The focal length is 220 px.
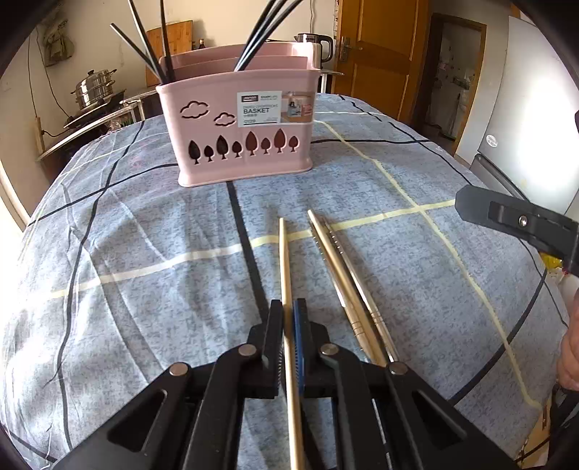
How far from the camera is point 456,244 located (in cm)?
16.5

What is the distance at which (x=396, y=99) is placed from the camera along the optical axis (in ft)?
4.17

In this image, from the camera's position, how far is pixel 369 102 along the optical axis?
4.108 ft

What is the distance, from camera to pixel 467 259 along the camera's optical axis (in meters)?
0.15

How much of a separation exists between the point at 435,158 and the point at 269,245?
31.0 centimetres

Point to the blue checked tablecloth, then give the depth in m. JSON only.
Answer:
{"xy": [109, 289], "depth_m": 0.125}

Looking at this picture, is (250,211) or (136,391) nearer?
(136,391)

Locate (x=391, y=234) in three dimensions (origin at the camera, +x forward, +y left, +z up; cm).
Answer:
(16.8, -8.6, 1.2)

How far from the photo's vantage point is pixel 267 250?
0.507 ft

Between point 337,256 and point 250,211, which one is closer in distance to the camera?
point 337,256

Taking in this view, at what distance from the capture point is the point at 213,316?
0.12m

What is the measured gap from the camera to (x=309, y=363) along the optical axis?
74 mm

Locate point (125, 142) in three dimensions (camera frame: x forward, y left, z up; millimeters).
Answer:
(309, 309, 205)

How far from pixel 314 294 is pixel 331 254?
1.31 inches

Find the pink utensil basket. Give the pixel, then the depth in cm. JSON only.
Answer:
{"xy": [241, 145], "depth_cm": 19.3}

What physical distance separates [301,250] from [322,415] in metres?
0.11

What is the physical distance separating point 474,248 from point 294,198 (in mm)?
187

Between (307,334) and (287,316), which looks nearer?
(307,334)

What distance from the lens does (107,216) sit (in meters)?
0.17
